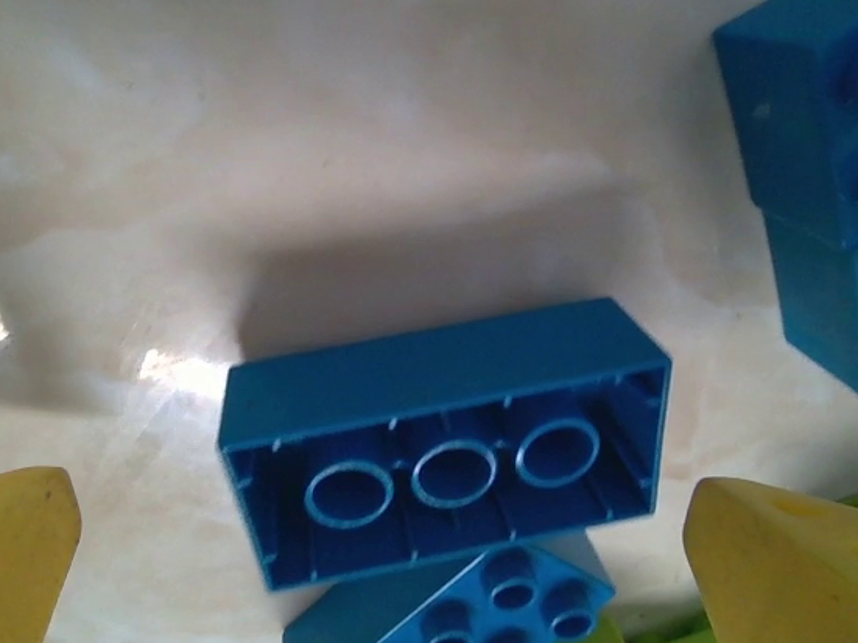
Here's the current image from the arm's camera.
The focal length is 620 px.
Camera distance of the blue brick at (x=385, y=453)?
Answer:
9.1 centimetres from the camera.
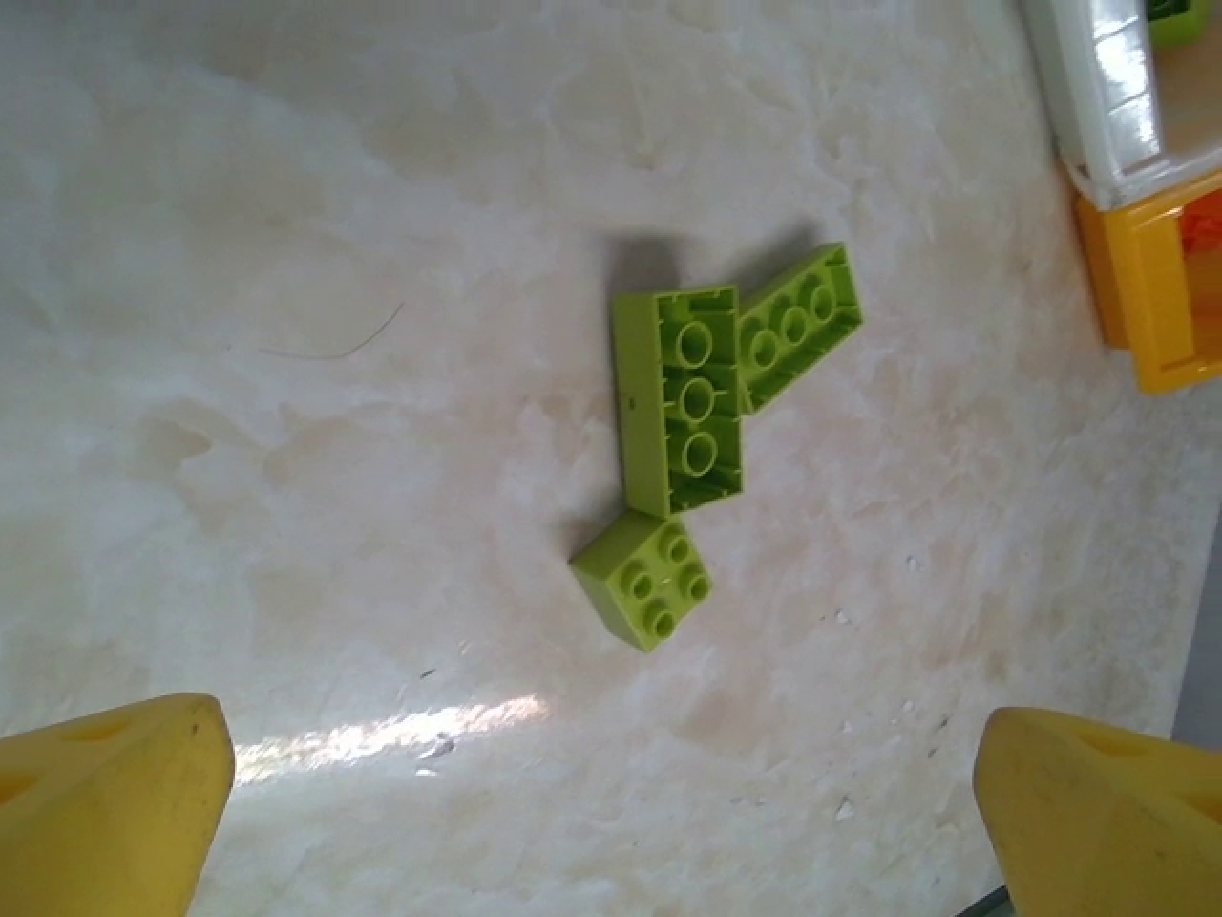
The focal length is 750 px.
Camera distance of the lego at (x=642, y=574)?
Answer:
21.5 centimetres from the camera.
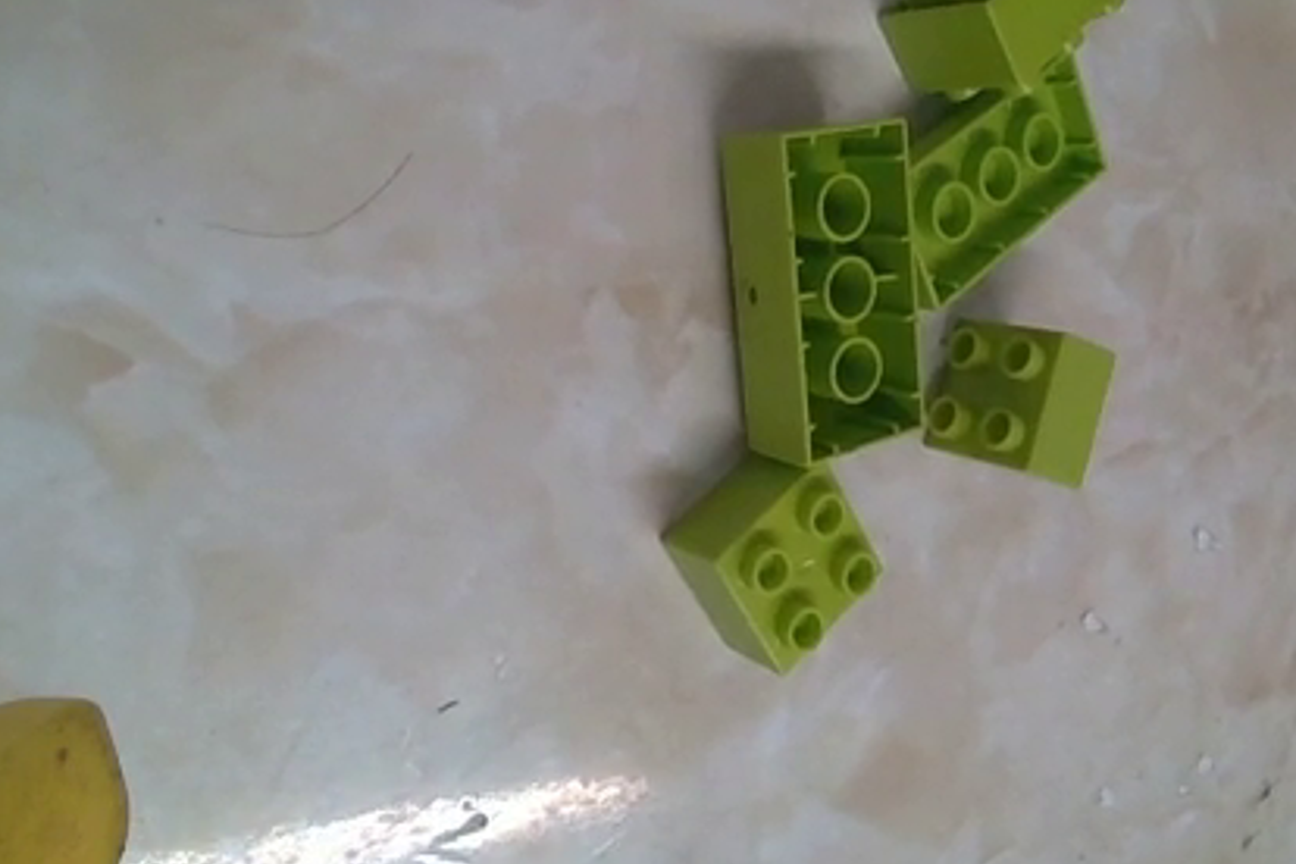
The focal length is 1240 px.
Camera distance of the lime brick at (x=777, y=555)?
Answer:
23.5 centimetres from the camera.
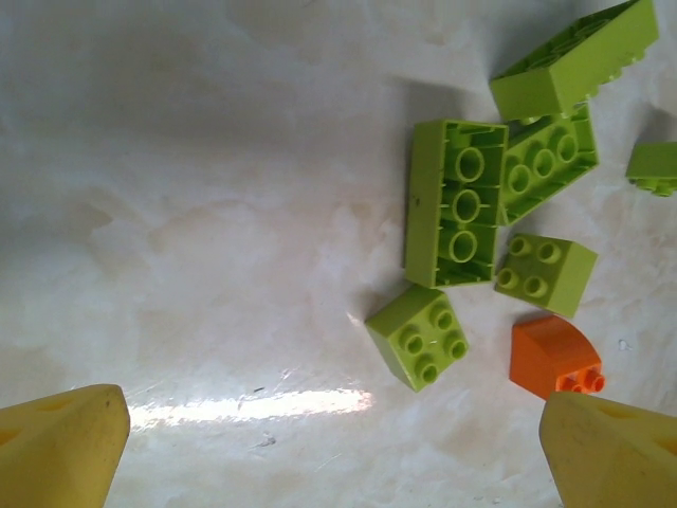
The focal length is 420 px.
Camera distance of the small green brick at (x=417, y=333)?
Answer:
16.3 centimetres from the camera.
